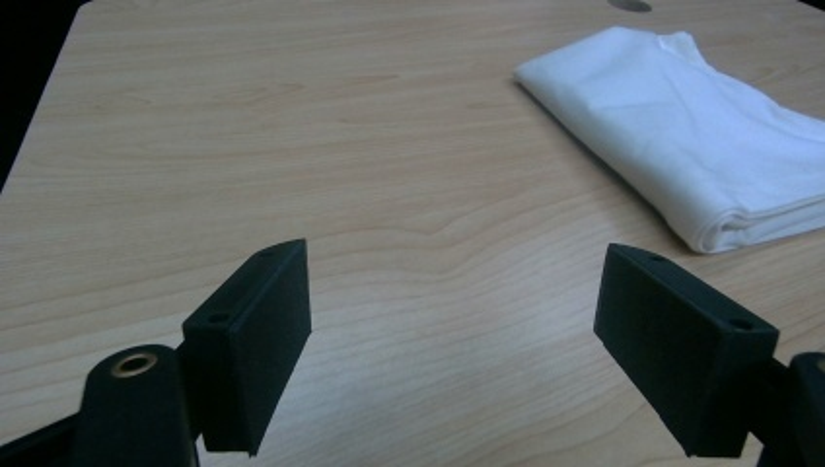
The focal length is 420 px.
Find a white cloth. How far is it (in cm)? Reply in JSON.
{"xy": [701, 137], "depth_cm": 24.4}
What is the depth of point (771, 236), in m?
0.22
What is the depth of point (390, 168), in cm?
24.7
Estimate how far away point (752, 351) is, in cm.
6.4
